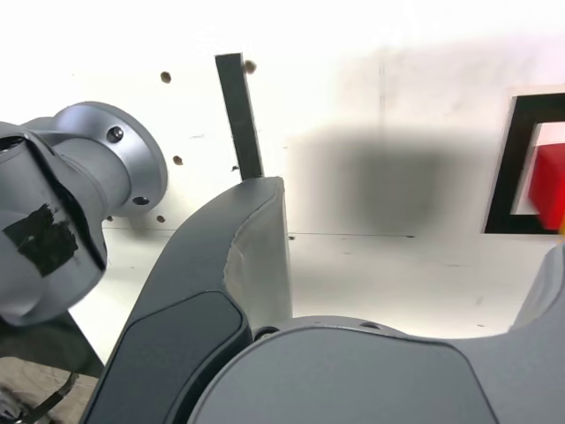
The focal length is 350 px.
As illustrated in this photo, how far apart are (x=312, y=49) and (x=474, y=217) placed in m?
0.174

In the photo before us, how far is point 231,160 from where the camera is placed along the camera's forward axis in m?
0.277

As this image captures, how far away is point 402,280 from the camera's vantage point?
31.2 cm

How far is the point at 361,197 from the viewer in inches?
10.74

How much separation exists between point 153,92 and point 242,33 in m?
0.083

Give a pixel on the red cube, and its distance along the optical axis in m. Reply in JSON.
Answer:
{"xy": [549, 181], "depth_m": 0.211}

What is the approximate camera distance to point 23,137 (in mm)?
199

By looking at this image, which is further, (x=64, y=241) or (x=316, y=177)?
(x=316, y=177)

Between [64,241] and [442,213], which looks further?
[442,213]

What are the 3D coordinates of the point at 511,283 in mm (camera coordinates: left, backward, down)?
(-197, -290, 60)

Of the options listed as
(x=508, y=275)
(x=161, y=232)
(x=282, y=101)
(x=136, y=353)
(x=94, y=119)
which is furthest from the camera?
(x=161, y=232)

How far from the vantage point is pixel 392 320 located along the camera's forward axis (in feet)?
1.123

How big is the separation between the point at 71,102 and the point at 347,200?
0.237 m

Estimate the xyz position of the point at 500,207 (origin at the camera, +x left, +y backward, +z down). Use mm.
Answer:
(-164, -254, -4)

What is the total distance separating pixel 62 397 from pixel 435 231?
134.1 cm

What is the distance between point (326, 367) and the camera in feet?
0.180

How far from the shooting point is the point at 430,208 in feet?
0.872

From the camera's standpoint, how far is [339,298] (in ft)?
1.114
